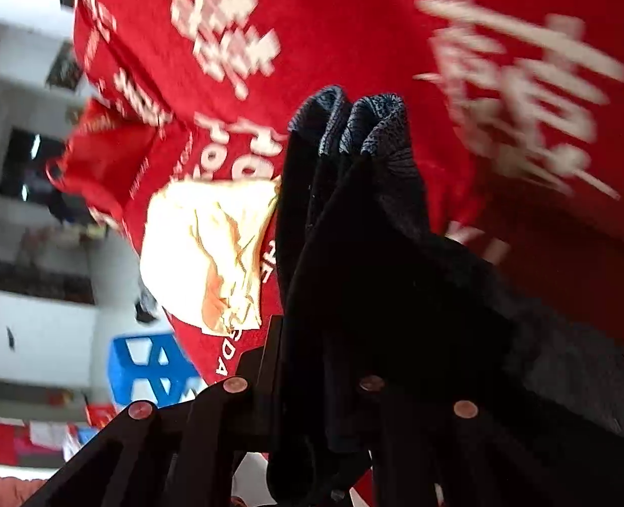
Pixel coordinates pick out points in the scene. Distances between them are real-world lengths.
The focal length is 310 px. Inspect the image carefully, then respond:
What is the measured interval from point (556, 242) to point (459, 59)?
7.80 inches

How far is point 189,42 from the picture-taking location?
35.7cm

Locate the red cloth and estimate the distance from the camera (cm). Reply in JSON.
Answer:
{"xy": [358, 3], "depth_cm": 18.8}

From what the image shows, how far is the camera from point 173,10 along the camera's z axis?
0.292 meters

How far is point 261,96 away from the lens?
0.388 meters

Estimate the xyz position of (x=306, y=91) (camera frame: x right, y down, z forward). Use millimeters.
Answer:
(-5, -187, 326)

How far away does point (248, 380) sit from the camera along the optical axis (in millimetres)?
85

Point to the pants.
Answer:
[382, 266]

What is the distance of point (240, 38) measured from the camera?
29.1 cm

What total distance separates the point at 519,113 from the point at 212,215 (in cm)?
55.0

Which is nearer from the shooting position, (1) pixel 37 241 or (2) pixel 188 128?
(2) pixel 188 128

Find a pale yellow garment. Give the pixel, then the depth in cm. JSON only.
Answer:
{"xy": [207, 249], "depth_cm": 57.6}

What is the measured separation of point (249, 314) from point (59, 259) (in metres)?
4.523

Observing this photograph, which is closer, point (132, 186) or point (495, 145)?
point (495, 145)

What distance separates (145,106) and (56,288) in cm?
371.7

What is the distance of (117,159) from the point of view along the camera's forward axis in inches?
40.22

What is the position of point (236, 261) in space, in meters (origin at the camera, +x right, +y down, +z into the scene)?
(-0.127, 0.014, 0.509)

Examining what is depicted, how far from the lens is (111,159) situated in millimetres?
1003

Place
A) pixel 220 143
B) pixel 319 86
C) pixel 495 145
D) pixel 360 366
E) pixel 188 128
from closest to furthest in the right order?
pixel 360 366 < pixel 495 145 < pixel 319 86 < pixel 220 143 < pixel 188 128

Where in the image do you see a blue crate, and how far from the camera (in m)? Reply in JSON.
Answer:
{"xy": [145, 371], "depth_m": 1.225}

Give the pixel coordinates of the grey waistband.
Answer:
(368, 124)

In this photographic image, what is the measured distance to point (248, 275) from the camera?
483 mm
